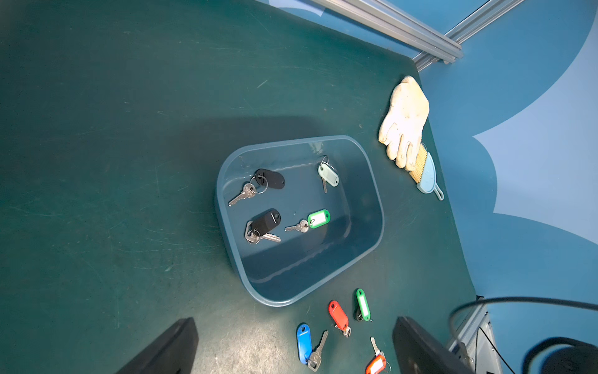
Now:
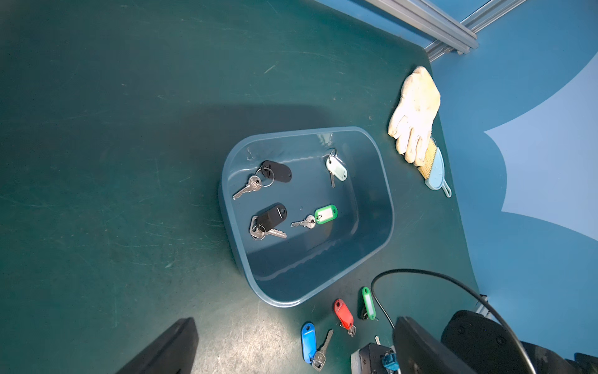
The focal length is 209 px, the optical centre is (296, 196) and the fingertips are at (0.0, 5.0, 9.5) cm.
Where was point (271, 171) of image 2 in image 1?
[265, 179]
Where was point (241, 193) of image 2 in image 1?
[236, 200]
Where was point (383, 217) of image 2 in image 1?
[375, 220]
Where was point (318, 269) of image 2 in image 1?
[311, 271]
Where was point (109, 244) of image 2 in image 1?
[112, 250]
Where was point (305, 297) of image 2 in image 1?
[298, 296]
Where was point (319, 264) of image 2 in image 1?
[313, 266]
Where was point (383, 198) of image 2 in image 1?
[374, 203]
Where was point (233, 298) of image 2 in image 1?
[229, 300]
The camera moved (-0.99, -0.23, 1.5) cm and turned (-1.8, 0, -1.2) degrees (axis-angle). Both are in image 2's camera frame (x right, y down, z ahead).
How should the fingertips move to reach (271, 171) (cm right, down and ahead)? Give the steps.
Same point in image 1: (265, 179)
Lens distortion: small
With the camera's turn undone = (265, 179) rotated by (1.8, 0, 1.2) degrees = (265, 172)
Parallax in x = 265 − 271 = -6 px, too small to triangulate
Depth ≈ 27.7 cm
Right of the camera ≈ -3.2 cm
Down from the camera ≈ -3.1 cm
From the fingertips = (right, down, depth) − fingertips = (-3.2, -3.1, 27.7) − (0.0, 5.0, 9.5) = (-3.2, -8.1, 18.2) cm
Would closing now pinch that exact spot? no
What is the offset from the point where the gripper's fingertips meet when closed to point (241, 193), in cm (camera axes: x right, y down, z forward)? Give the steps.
Same point in image 1: (236, 200)
Lens distortion: small
With the camera's turn undone = (236, 200) rotated by (1.8, 0, 1.2) degrees = (236, 192)
Parallax in x = 236 − 241 = -5 px, too small to triangulate
Depth ≈ 25.3 cm
Right of the camera = (x − centre x) × depth / focal length = (241 − 296) × 25.3 / 209 = -6.7 cm
Down from the camera = (y − centre y) × depth / focal length = (193 − 196) × 25.3 / 209 = -0.4 cm
From the fingertips = (right, down, depth) − fingertips = (-6.7, -0.4, 25.3) − (0.0, 5.0, 9.5) = (-6.7, -5.4, 15.8) cm
Would closing now pinch that exact spot? no
